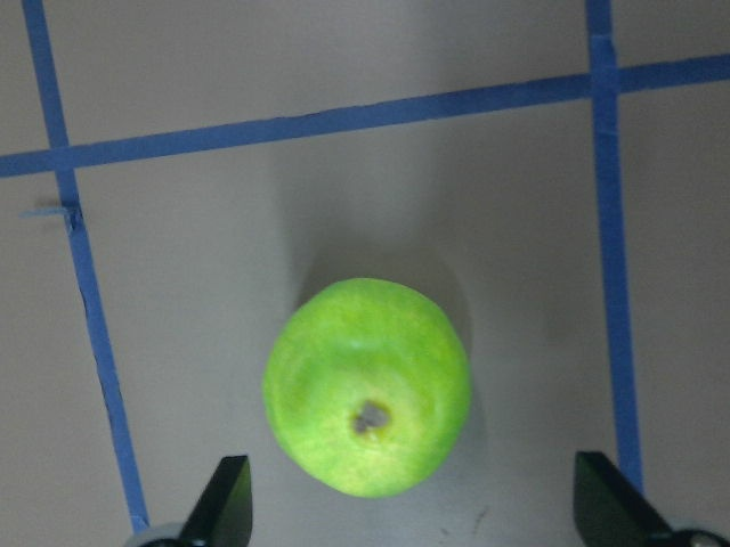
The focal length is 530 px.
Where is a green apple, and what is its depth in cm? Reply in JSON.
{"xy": [368, 386], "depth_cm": 16.8}
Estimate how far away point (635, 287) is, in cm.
22.1
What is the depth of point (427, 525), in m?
0.250
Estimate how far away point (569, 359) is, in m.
0.229
